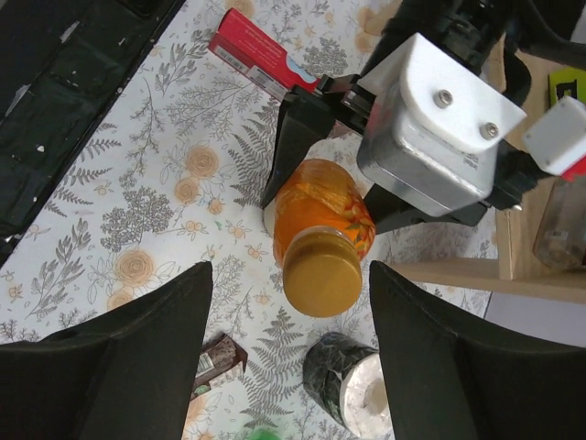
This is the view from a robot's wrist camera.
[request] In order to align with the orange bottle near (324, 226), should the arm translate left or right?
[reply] right
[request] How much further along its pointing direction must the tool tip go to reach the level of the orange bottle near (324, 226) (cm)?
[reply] 4.4 centimeters
